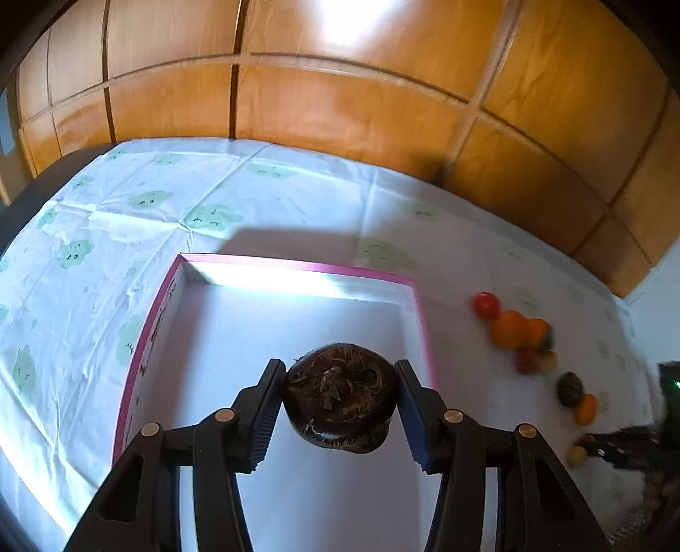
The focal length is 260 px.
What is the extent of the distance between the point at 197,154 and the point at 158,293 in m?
0.294

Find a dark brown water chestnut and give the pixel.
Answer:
(340, 397)

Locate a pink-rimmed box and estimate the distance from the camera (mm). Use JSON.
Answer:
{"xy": [297, 268], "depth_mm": 191}

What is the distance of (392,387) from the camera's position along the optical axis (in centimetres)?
9.6

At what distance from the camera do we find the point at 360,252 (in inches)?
9.87

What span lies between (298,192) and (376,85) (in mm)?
214

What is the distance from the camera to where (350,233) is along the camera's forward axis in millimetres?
264

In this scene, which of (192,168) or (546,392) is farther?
(192,168)

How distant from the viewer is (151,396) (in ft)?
0.428

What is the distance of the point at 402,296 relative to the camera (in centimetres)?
20.5

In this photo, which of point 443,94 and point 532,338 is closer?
point 532,338

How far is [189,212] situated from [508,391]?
1.202ft

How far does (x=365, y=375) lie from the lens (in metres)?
0.096

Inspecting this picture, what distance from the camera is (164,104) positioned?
0.321 m

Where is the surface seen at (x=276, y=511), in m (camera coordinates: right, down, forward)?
(-0.036, 0.126, 0.110)

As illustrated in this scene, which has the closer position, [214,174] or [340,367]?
[340,367]

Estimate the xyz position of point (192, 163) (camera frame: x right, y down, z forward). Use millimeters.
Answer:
(-212, -193, 302)

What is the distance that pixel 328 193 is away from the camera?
0.992 feet

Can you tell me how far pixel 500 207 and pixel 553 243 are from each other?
17.2 centimetres
